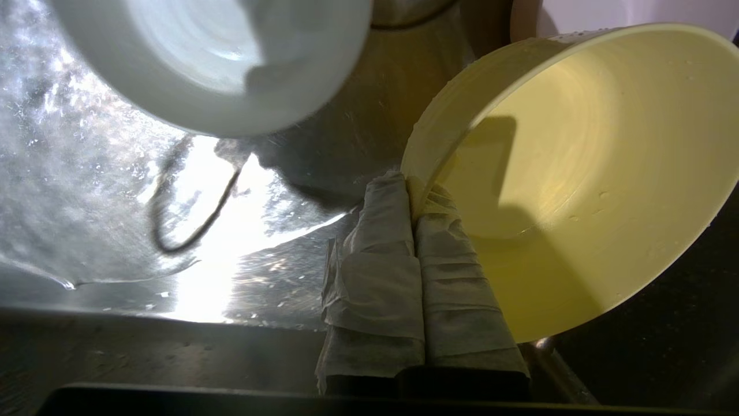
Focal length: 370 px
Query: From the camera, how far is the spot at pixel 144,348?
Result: 22.2 centimeters.
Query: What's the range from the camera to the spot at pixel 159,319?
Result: 23.8 centimeters.
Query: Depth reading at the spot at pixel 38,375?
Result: 20.5 centimeters.
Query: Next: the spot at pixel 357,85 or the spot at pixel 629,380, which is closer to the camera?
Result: The spot at pixel 357,85.
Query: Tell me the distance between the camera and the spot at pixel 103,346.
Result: 21.6 centimeters.
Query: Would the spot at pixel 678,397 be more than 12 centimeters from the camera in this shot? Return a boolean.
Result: True
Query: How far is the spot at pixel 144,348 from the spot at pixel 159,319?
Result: 2.0 centimeters.
